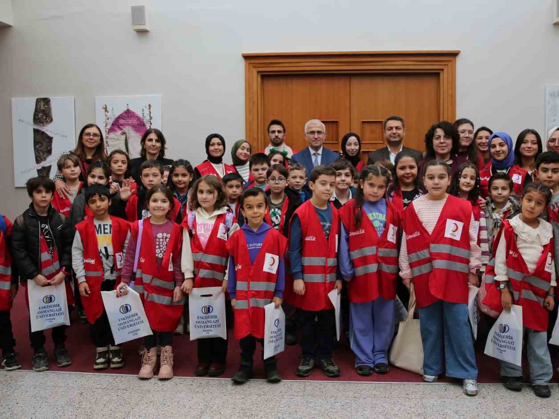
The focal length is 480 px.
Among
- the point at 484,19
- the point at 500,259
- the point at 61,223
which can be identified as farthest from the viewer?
the point at 484,19

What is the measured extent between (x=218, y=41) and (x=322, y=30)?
3.95 ft

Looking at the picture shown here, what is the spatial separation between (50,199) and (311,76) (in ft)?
10.8

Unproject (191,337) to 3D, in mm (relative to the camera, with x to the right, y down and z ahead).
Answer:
(-573, 836, 3160)

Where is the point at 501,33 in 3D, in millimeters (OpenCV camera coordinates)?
(2474, -1967, 5275)

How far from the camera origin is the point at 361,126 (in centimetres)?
559

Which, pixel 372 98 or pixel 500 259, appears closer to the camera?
pixel 500 259

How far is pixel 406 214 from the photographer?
310cm

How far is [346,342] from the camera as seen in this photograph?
12.6 ft

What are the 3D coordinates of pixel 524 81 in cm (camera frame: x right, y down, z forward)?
(274, -144, 529)

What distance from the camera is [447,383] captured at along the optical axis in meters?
3.01

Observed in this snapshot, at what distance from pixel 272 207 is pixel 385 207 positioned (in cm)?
85

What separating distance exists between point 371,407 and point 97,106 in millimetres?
4708

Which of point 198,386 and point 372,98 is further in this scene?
point 372,98

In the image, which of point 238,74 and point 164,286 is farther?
point 238,74

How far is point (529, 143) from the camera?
364 centimetres

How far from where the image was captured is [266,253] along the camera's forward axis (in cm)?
304

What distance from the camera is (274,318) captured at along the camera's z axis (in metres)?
3.01

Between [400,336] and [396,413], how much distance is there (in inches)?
26.6

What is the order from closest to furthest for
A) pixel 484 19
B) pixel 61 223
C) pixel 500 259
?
pixel 500 259, pixel 61 223, pixel 484 19

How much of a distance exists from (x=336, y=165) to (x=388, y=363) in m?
1.45

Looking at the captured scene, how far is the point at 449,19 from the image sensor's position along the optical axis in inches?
209

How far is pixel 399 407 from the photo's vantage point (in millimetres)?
2713
